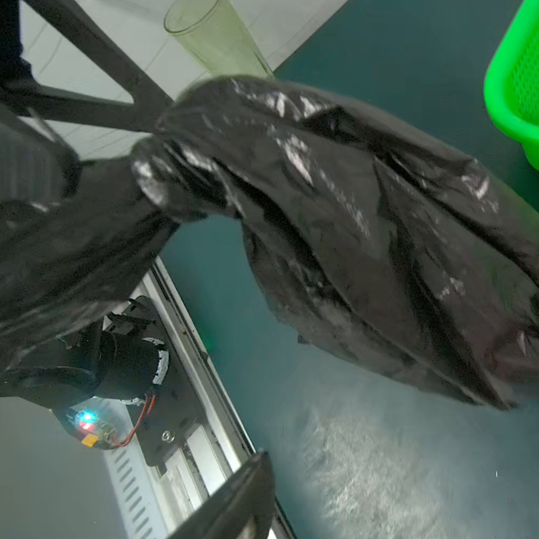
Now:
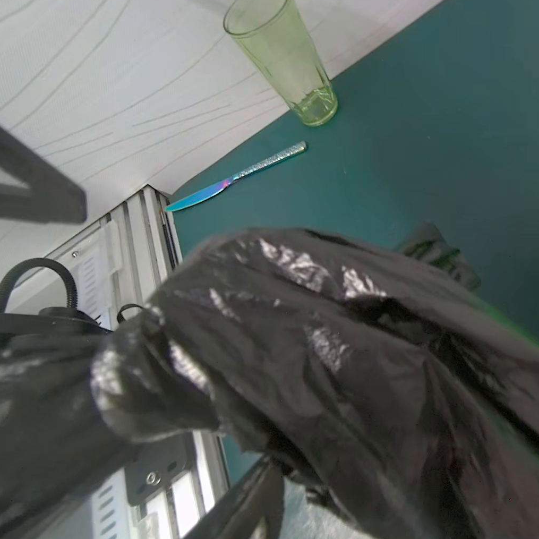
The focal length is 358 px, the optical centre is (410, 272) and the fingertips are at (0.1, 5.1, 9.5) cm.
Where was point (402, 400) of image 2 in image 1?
[362, 193]
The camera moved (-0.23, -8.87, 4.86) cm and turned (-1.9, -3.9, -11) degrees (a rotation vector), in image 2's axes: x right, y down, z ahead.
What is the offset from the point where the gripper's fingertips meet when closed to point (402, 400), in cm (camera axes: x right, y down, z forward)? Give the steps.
Same point in image 1: (362, 193)
Lens distortion: small
Corrected for the turn = (362, 193) rotated by (1.9, 3.9, 11) degrees = (403, 176)
Parallax in y = 176 − 400 = -224 px
Pixels from centre = 176 − 272 = -96 px
Depth = (focal length × move down − pixels from centre × move ahead) / parallax = (358 × (-8.87) − (-96) × 4.86) / (-224) = (-3175.46 − (-466.56)) / (-224) = -2708.9 / (-224) = 12.1 cm
Right of the camera ≈ -0.3 cm
Down from the camera ≈ 4.1 cm
From the fingertips = (right, down, depth) − fingertips = (-0.3, 4.1, 12.1) − (0.1, 5.1, 9.5) = (-0.4, -1.0, 2.6) cm
Between the fingers? no
